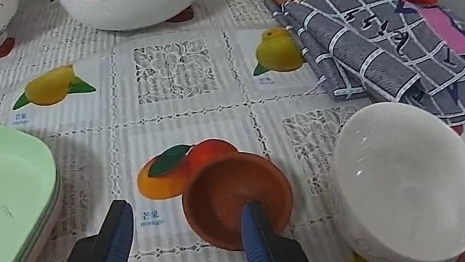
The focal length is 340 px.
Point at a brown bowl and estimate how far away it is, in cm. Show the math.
Pixel: (225, 182)
Endpoints: (188, 223), (286, 178)
Apparent size = √((286 - 188)² + (223 - 178)²) = 108 px
True size ≈ 7.2 cm
Distance = focal length · true size / apparent size = 340 · 7.2 / 108 = 22.7 cm
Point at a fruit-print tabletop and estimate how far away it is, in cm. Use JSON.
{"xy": [182, 84], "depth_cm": 32.5}
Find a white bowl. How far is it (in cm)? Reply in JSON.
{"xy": [405, 182], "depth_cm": 22.4}
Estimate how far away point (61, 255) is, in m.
0.221
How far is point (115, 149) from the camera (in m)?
0.279
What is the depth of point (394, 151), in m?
0.223
